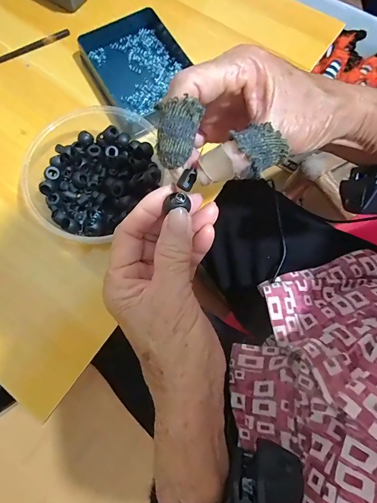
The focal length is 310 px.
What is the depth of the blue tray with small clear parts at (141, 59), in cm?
38.7
